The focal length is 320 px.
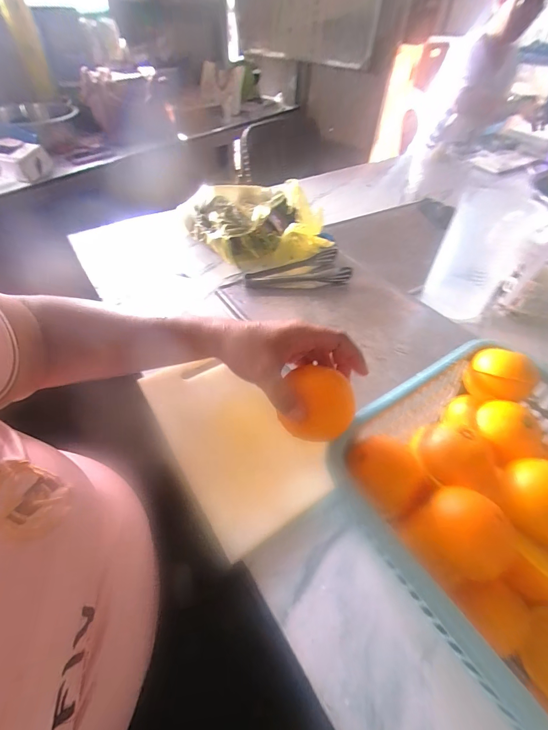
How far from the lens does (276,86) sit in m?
2.146

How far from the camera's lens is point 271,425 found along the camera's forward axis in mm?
456

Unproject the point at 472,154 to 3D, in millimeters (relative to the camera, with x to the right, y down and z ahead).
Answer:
(791, -840, 1292)

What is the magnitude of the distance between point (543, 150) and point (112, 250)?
5.866 ft

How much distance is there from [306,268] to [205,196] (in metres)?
0.322

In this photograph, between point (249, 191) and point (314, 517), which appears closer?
point (314, 517)

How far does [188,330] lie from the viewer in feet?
1.002

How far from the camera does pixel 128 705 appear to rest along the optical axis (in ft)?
0.919

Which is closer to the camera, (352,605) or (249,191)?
(352,605)

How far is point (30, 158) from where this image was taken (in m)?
1.043

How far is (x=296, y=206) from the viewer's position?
753 mm

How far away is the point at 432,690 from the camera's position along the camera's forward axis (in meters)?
0.297

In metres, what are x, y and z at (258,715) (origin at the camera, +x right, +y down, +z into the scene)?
(-0.024, 0.541, 0.499)

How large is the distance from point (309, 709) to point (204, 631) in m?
0.201

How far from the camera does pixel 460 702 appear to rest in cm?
29.1

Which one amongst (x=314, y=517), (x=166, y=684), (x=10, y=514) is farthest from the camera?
(x=166, y=684)

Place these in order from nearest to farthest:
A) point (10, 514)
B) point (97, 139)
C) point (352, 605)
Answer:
point (10, 514), point (352, 605), point (97, 139)

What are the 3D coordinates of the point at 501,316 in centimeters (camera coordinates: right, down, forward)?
(46.7, -10.0, 66.4)

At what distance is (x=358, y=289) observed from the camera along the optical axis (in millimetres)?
724

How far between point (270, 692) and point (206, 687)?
0.336ft

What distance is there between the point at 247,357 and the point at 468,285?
0.615m

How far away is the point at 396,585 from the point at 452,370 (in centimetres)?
25.4

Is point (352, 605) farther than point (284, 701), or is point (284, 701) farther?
point (284, 701)
